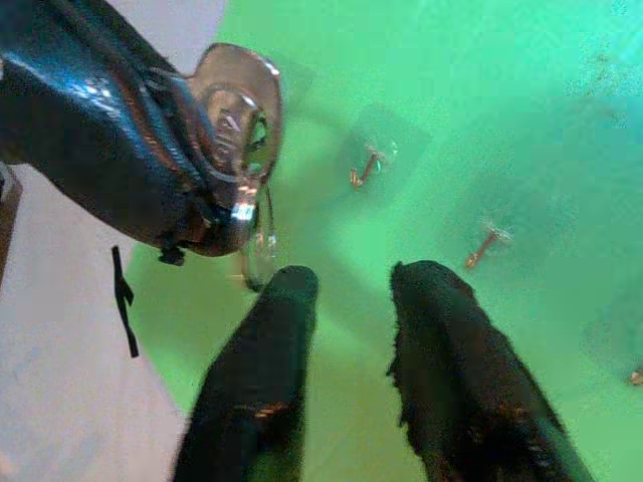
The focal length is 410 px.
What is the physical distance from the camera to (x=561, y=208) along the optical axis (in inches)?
7.57

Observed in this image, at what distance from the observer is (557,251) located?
0.19 meters

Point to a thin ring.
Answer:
[260,242]

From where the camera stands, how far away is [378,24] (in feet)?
0.80

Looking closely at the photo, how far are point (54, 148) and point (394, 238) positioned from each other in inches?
7.71

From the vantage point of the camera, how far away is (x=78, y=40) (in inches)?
2.61

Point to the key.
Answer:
(235, 132)

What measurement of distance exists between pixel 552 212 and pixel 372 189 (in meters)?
0.10

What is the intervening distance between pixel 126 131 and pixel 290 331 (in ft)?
0.14

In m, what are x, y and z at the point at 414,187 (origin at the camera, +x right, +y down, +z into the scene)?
(0.056, -0.029, 0.235)

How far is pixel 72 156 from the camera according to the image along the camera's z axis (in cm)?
7.1

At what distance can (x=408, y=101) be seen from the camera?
23.5 centimetres

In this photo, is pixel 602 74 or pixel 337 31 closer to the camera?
pixel 602 74

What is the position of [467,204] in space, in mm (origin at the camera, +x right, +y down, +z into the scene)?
(80, -18, 218)

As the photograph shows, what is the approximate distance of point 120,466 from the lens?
46.2cm

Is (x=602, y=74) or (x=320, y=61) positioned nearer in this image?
(x=602, y=74)

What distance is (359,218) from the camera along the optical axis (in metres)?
0.26

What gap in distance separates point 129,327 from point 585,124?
1.412 ft

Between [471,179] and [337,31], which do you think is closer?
[471,179]
